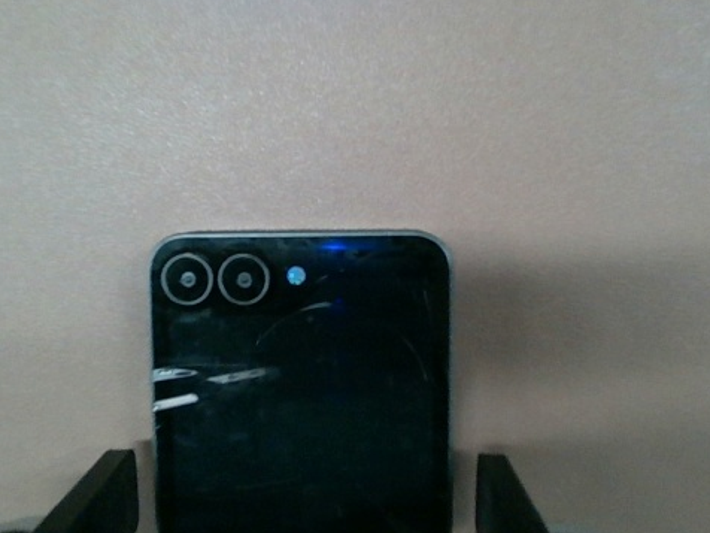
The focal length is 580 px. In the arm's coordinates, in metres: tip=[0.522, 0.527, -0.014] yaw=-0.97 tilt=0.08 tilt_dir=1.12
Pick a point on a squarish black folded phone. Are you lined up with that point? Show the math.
Squarish black folded phone: at (299, 399)
Where the gripper would land: (311, 467)
Offset right in the image ≈ 0.001 m
Offset up in the image ≈ 0.027 m
Image right, in the arm's axes = (cos(yaw), sin(yaw)) = (cos(-0.97), sin(-0.97)) = (0.565, -0.825)
Image up, in the arm's axes = (-sin(yaw), cos(yaw)) = (0.825, 0.565)
Move = offset right · image right + offset up · image up = 0.001 · (0.565, -0.825) + 0.027 · (0.825, 0.565) = (0.023, 0.014) m
New position = tip + move = (0.522, 0.527) + (0.023, 0.014) = (0.545, 0.541) m
Length of the move = √(0.023² + 0.014²) = 0.027 m
Lined up (within 0.02 m)? 0.027 ≥ 0.02, so no
